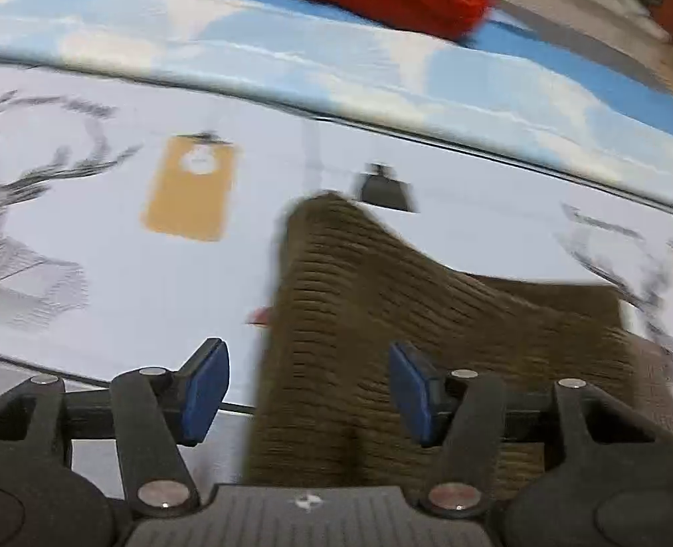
> In this picture, how far from the camera is the spot at pixel 242,173?
41 centimetres
> In this picture, how far from the camera is the blue-white strip at pixel 259,38?
57 centimetres
> In this picture, how far from the camera is the spot at pixel 478,410?
9 centimetres
> In this picture, how far from the camera is the printed sheet at pixel 73,211?
33 centimetres
> In this picture, how far from the camera is the spot at pixel 18,168?
34 centimetres
> In this picture, how far from the camera is the spot at pixel 86,285?
30 centimetres
